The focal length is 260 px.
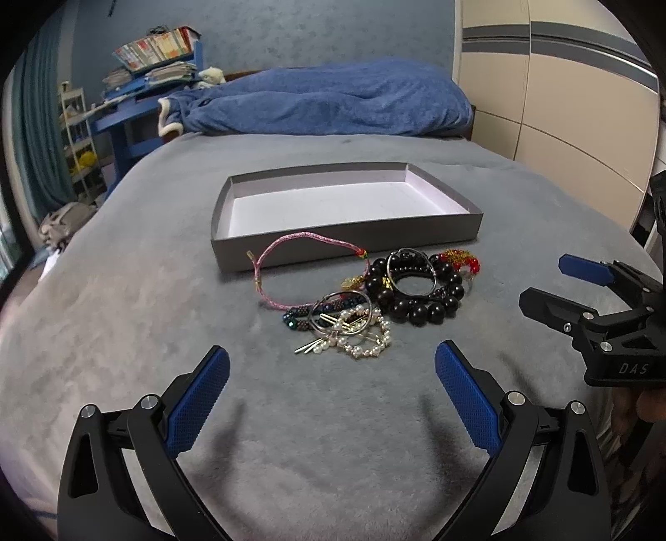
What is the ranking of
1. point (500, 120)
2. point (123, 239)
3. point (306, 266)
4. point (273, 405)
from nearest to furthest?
point (273, 405) → point (306, 266) → point (123, 239) → point (500, 120)

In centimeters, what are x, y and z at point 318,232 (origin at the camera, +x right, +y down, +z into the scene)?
(-1.3, -3.6, 21.4)

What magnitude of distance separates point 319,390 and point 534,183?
76.8 centimetres

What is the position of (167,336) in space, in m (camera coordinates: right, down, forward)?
(-0.126, 0.047, 0.162)

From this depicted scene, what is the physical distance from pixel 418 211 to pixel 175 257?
0.306 m

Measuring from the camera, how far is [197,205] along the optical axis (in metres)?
0.342

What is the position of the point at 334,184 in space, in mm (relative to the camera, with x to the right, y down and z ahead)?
(3, -140, 382)

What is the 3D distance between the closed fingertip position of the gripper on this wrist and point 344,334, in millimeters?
40

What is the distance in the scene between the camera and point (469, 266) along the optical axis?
238 millimetres

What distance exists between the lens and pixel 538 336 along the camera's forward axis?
160 millimetres

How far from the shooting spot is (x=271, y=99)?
0.878 m

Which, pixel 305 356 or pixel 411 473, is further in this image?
pixel 305 356

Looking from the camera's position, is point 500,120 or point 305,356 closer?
point 305,356

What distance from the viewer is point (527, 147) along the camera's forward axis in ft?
3.487

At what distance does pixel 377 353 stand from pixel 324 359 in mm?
35

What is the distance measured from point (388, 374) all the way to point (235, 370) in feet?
0.314

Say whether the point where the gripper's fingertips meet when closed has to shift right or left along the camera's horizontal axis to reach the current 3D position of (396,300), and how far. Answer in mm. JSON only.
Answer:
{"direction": "right", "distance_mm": 47}

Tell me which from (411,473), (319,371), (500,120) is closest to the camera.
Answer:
(411,473)

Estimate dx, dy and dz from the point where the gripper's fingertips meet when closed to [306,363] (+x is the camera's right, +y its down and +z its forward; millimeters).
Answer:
(-16, 21, 24)

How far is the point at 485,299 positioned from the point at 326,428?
0.172 m

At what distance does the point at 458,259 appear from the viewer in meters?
0.239

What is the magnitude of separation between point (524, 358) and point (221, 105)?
1192 mm

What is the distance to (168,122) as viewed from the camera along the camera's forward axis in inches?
29.42

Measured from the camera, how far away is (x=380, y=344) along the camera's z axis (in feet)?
0.536

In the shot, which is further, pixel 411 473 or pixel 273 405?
pixel 273 405

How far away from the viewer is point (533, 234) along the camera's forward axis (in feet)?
1.001

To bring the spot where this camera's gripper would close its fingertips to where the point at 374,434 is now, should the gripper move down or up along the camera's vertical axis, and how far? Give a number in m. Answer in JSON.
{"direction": "down", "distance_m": 0.049}
